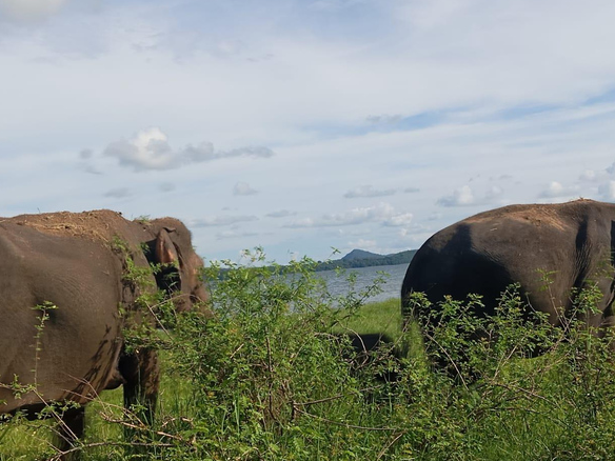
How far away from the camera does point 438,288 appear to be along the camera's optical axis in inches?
275

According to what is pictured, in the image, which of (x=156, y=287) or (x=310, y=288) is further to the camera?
(x=156, y=287)

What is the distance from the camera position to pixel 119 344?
18.1 feet

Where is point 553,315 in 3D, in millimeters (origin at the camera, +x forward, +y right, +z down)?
(7445, 2547, 879)

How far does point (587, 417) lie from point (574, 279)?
370 cm

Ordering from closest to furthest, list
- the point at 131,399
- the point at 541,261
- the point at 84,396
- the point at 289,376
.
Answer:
the point at 289,376 → the point at 84,396 → the point at 131,399 → the point at 541,261

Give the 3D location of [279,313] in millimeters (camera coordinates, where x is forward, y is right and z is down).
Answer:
(4479, -171, 510)

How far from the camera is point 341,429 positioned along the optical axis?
441cm

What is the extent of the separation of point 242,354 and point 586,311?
2.75 metres

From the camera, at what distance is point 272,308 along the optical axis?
177 inches

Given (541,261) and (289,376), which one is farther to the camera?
(541,261)

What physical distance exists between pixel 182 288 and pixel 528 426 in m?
3.35

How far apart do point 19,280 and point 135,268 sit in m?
0.83

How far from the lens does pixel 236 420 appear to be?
3.84 m

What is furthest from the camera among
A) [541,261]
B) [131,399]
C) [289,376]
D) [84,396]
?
[541,261]

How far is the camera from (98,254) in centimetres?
548

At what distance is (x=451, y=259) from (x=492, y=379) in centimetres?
237

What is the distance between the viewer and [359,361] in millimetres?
5990

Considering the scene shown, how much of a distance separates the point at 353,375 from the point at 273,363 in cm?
121

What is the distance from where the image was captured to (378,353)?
198 inches

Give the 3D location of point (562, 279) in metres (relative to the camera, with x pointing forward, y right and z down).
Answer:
(7.68, 2.73, 0.52)

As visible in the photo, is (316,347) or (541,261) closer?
(316,347)

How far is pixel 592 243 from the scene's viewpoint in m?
8.03
